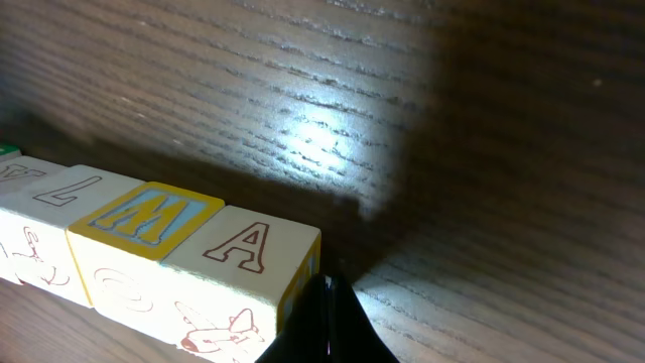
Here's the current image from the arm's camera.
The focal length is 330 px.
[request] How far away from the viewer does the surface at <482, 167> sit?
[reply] around 2.7 in
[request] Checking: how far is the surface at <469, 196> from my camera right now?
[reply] around 2.9 in
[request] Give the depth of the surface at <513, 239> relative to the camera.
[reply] around 2.9 in
